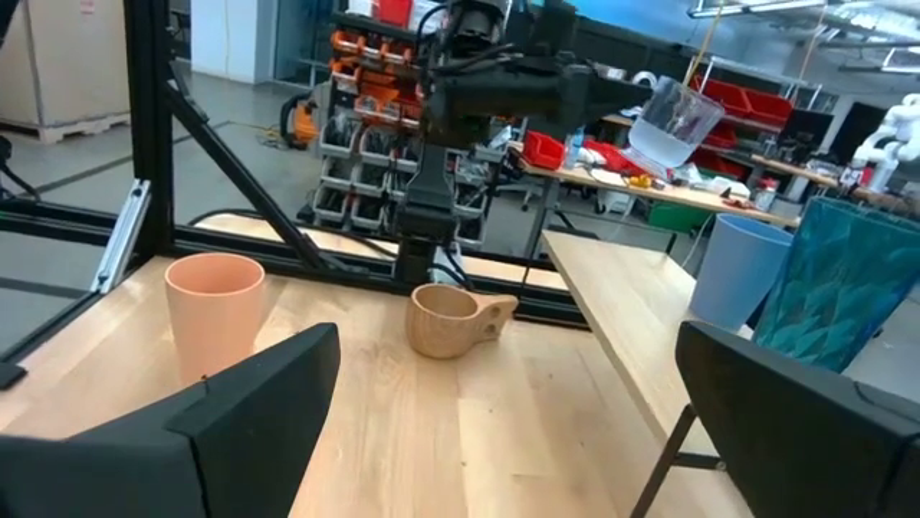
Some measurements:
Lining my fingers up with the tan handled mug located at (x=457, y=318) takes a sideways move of 0.016 meters left.
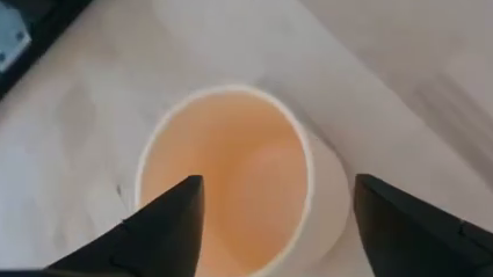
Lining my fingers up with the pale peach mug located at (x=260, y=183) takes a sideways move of 0.002 meters left.
